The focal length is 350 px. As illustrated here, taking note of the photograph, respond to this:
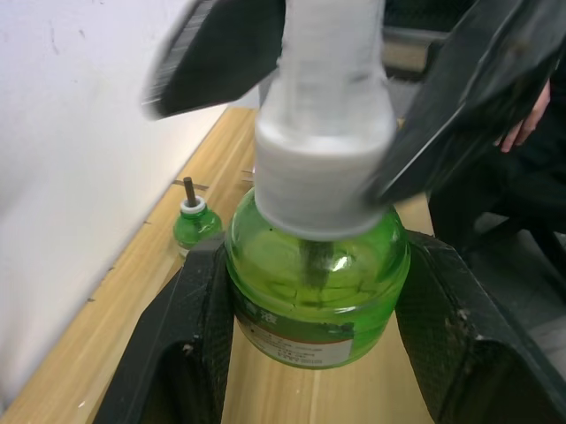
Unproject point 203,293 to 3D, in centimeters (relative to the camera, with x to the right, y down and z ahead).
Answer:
(-1.5, 1.5, 6.5)

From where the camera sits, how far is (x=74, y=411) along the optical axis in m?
0.221

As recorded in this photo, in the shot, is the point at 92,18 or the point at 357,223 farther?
the point at 92,18

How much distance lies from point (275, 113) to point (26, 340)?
0.907 feet

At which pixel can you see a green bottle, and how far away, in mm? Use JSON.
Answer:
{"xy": [318, 291], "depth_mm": 65}

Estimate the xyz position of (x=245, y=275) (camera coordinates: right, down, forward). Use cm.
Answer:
(-0.8, 1.3, 7.1)

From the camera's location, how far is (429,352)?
0.224 feet

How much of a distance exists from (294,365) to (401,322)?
0.027 m

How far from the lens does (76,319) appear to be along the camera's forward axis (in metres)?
0.272

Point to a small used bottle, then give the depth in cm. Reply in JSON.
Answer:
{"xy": [194, 226], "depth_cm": 30.4}

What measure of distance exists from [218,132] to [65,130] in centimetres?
27.3

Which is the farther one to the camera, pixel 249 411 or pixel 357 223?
pixel 249 411

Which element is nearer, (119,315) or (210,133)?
(119,315)

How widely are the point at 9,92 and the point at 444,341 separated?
262 mm

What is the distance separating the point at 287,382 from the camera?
0.229 metres

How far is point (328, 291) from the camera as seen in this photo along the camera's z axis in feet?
0.214

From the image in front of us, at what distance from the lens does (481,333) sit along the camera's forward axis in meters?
0.055

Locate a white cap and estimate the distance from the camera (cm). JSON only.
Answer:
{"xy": [322, 132], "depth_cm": 5.4}

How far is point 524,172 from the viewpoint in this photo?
0.823 meters

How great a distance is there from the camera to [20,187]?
22.2cm
